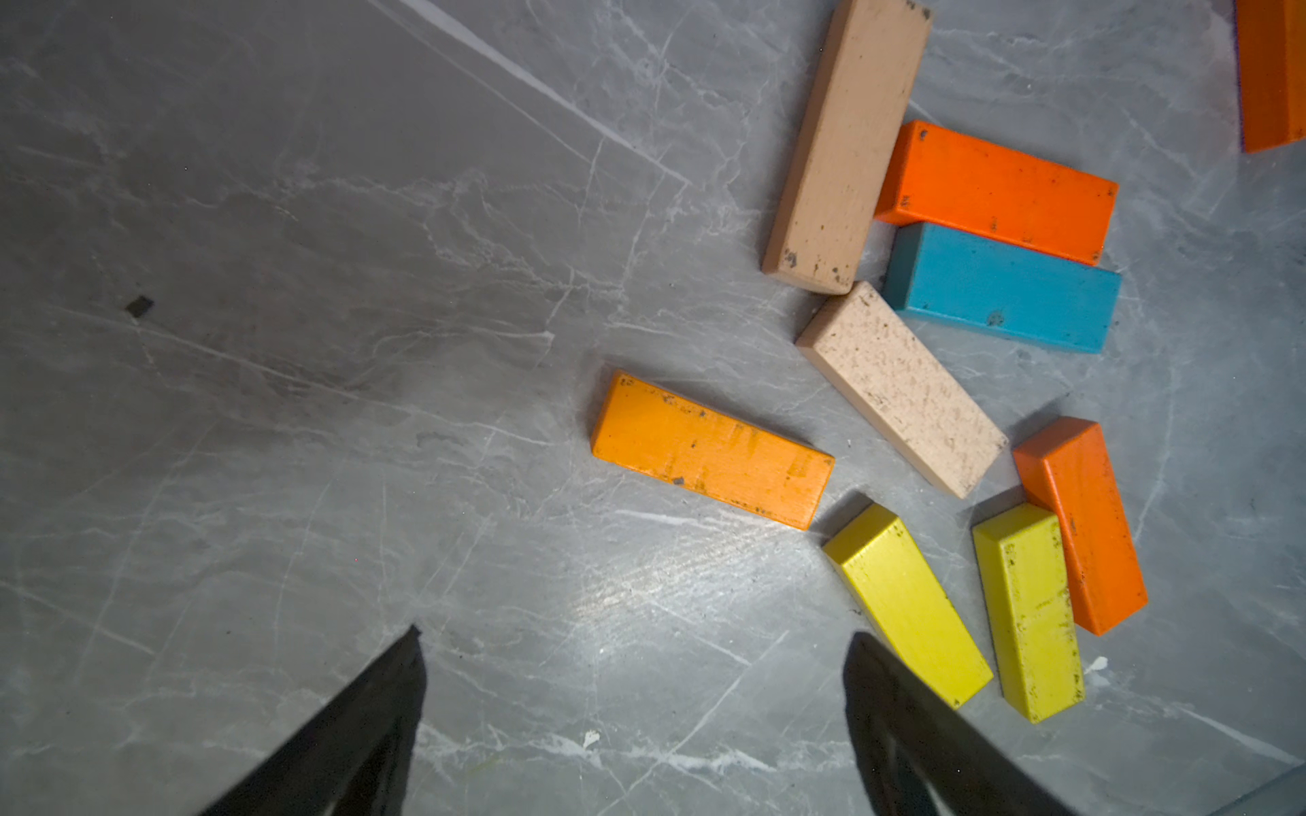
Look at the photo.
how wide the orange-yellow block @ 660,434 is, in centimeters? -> Approximately 2.7 centimeters.
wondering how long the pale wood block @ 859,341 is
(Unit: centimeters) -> close to 9.0 centimeters
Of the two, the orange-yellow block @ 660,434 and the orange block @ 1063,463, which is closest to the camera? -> It's the orange-yellow block.
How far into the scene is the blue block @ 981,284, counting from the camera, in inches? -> Somewhere near 6.5 inches.
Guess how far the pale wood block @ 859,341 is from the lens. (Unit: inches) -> The camera is 6.4 inches from the pale wood block @ 859,341.
